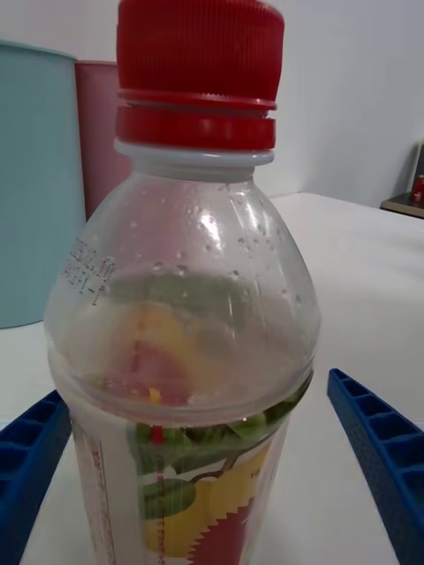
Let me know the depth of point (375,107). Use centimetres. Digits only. 104
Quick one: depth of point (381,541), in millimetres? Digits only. 176
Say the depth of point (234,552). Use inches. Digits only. 4
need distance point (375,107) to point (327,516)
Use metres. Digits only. 1.17
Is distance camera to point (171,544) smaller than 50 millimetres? Nope.
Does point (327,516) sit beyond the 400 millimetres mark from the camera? Nope.
